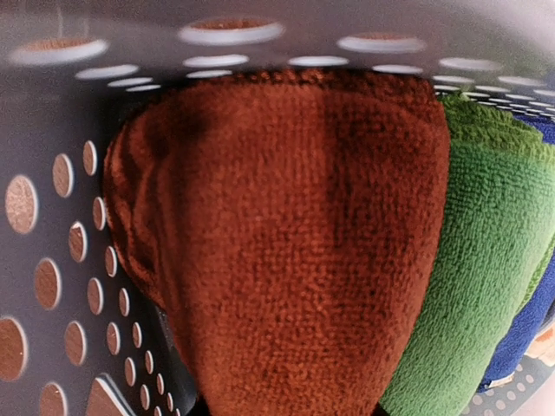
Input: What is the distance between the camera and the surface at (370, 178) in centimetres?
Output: approx. 5 centimetres
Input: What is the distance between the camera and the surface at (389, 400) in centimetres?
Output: approx. 8 centimetres
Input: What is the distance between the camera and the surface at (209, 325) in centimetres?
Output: approx. 6 centimetres
